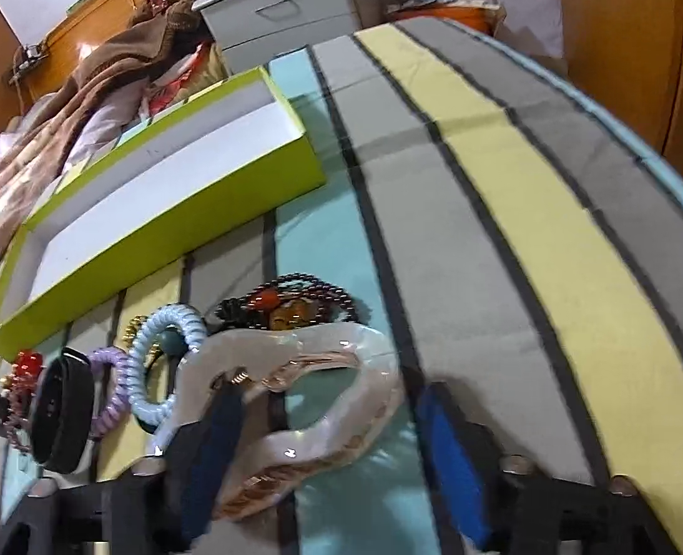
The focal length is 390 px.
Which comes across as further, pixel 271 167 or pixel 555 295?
pixel 271 167

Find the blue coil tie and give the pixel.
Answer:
(162, 356)

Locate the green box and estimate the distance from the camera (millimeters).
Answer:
[181, 231], 197 millimeters

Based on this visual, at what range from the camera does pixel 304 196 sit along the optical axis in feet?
0.69

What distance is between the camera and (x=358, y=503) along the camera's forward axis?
109mm

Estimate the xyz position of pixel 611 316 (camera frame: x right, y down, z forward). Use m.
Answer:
(0.103, 0.013, 0.120)

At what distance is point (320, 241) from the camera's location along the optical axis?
18.5 centimetres

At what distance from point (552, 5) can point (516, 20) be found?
0.496 ft

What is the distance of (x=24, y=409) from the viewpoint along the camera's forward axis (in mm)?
155

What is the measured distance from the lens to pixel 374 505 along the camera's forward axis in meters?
0.11

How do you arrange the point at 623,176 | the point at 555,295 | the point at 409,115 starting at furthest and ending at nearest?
1. the point at 409,115
2. the point at 623,176
3. the point at 555,295

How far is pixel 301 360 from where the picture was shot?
117 mm

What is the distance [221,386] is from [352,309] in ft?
0.21

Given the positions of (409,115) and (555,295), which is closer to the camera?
(555,295)

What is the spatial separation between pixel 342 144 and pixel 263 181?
0.07 metres

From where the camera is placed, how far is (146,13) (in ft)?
2.95

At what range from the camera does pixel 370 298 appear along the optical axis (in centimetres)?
15.7

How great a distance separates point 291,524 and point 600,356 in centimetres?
12.2

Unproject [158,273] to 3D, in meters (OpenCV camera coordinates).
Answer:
(-0.108, -0.003, 0.210)
